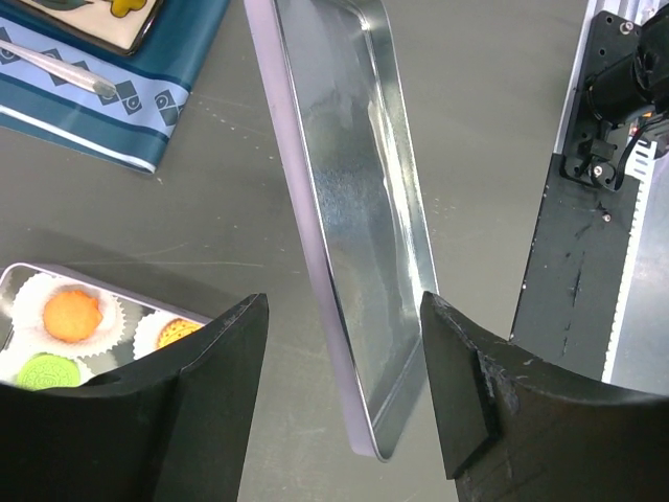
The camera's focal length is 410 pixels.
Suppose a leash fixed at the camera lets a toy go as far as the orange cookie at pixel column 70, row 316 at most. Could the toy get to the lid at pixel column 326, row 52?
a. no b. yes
b
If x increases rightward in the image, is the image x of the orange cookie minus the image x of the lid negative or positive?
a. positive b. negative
b
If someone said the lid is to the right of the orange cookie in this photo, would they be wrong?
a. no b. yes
a
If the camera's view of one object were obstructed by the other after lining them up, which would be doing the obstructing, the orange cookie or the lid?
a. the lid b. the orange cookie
a
